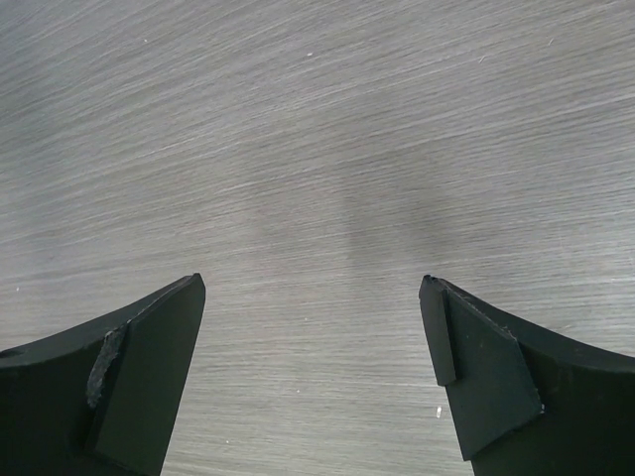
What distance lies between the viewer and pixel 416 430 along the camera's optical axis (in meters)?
0.280

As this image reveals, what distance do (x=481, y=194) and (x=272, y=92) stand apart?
17.9 centimetres

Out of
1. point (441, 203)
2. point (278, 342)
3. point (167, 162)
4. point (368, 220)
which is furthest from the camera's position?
point (167, 162)

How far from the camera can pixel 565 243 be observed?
0.778 feet

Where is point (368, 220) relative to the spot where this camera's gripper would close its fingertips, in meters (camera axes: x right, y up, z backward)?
(0.039, 0.030, -0.136)

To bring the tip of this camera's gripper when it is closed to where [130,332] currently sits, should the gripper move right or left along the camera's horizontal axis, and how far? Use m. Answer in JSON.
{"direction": "left", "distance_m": 0.042}

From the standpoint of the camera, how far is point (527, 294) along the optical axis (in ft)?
0.810

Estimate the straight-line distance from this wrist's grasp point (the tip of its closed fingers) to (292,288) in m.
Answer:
0.167

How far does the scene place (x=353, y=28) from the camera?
28.2 cm

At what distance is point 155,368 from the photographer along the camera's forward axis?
0.106 metres

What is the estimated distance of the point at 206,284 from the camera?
348 mm

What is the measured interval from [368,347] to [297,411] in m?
0.086

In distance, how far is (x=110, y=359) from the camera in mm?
85

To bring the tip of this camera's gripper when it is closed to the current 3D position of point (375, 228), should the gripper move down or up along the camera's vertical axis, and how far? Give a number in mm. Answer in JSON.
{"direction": "up", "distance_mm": 24}

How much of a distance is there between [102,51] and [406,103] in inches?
12.41

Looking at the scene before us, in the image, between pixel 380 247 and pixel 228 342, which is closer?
pixel 380 247

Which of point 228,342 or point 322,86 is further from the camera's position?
point 228,342

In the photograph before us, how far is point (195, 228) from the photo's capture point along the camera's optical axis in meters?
0.350

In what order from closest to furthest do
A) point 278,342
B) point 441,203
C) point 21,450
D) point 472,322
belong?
point 21,450 < point 472,322 < point 441,203 < point 278,342

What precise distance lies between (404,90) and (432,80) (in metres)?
0.019

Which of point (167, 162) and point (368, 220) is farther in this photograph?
point (167, 162)

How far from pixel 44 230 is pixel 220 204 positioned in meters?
0.249

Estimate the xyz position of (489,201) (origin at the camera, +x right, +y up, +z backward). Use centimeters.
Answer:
(11.2, 2.3, -25.3)

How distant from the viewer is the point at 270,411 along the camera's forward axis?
32.9 cm

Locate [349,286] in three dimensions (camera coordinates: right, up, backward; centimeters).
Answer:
(2.3, -3.7, -29.4)

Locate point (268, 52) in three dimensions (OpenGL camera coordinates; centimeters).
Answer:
(-4.1, 14.9, -31.1)

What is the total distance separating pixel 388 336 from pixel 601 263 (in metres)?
0.142
